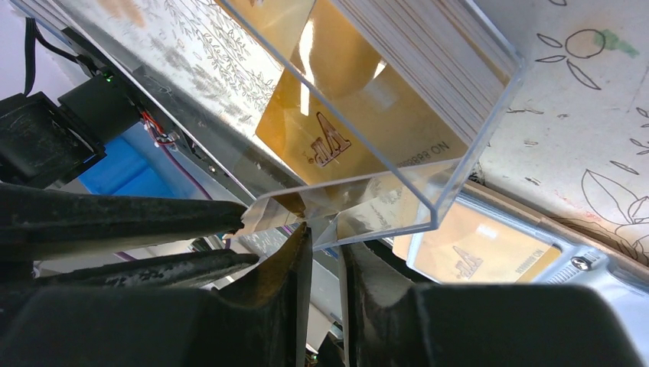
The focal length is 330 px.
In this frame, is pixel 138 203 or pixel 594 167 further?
pixel 594 167

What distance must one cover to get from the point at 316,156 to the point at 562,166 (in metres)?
0.086

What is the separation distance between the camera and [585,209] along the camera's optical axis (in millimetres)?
120

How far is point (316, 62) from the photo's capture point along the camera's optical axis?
0.095m

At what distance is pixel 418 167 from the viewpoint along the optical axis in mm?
92

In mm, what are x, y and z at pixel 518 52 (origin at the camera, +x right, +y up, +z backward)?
(57, 40, -97)

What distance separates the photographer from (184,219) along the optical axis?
0.080 meters

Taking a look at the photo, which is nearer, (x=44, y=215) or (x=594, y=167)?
(x=44, y=215)

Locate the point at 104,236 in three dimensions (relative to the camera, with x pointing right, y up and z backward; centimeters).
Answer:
(-4.9, -1.1, -7.3)

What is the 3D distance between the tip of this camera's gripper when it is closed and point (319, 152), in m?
0.042

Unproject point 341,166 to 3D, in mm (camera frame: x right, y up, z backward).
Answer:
(5, 8, -118)

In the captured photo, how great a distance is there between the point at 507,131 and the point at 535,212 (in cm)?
4.0

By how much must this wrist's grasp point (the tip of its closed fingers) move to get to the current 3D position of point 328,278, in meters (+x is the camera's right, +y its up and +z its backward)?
(0.002, -0.099, -0.274)

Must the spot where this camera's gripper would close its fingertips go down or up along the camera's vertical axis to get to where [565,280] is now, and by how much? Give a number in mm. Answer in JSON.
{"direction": "down", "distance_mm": 24}

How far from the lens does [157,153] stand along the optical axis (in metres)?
0.571

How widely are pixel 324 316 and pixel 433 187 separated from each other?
60.4 cm

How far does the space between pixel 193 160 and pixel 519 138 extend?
0.393 metres

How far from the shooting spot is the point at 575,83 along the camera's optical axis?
9.4cm

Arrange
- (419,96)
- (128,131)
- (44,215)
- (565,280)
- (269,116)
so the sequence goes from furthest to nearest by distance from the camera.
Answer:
(128,131)
(565,280)
(269,116)
(419,96)
(44,215)

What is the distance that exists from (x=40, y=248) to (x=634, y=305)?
8.00 inches

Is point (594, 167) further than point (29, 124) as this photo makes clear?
No

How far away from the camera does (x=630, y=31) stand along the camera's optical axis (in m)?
0.079

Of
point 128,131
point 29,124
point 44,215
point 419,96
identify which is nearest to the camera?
point 44,215

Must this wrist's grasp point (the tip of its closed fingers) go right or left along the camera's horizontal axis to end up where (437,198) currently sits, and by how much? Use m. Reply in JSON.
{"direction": "right", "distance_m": 0.030}

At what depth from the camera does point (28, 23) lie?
0.329m

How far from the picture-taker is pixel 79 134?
1.108 feet
